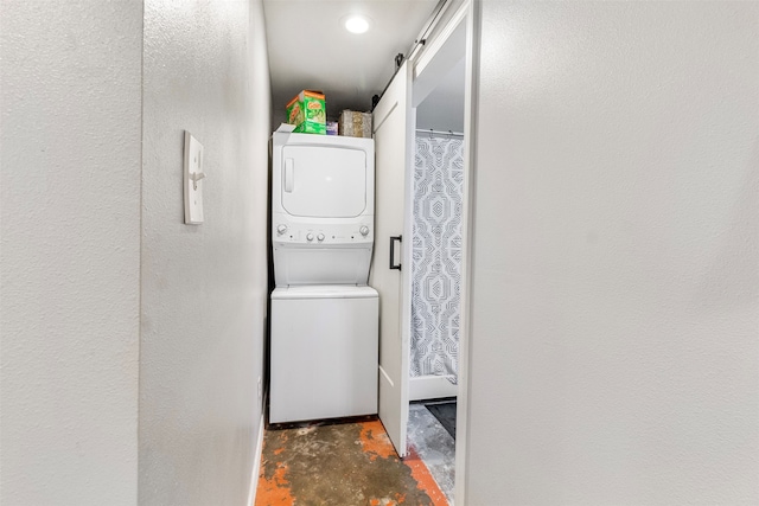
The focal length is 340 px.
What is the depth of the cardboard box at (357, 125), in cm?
238.1
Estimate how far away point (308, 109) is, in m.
2.24
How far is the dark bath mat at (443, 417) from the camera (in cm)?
233.8
